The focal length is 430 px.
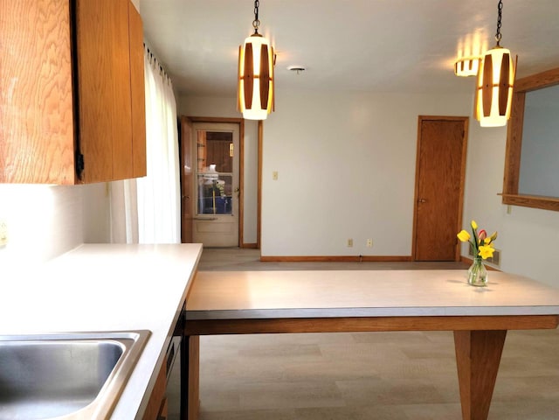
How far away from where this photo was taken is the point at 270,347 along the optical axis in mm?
3207

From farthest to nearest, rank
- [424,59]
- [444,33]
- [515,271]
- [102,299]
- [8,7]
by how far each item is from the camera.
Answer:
[515,271]
[424,59]
[444,33]
[102,299]
[8,7]

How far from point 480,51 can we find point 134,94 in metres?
3.14

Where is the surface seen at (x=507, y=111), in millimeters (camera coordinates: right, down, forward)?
(1077, -465, 2031)

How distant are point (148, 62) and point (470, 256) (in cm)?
499

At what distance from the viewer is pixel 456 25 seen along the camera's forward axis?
3119 mm

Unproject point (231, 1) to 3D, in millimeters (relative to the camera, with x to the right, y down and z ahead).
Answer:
(-309, -1328, 2736)

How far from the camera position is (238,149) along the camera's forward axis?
678 cm

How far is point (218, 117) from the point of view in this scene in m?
6.48

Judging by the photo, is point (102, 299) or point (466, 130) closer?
point (102, 299)

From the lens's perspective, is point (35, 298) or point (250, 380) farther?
point (250, 380)

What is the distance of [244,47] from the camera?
74.5 inches

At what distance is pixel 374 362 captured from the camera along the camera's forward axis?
9.79ft

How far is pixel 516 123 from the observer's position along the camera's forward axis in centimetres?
502

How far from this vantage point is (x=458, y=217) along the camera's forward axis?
20.4 ft

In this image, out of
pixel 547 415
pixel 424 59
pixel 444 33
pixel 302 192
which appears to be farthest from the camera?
pixel 302 192

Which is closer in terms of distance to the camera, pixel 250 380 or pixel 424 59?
pixel 250 380

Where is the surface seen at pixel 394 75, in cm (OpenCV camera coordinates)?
(129, -150, 481)

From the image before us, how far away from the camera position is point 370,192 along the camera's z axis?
6.05 meters

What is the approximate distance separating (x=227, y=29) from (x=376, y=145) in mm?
3254

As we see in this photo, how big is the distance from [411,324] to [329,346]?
161 cm

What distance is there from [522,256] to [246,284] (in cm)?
414

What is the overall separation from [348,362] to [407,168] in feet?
12.2
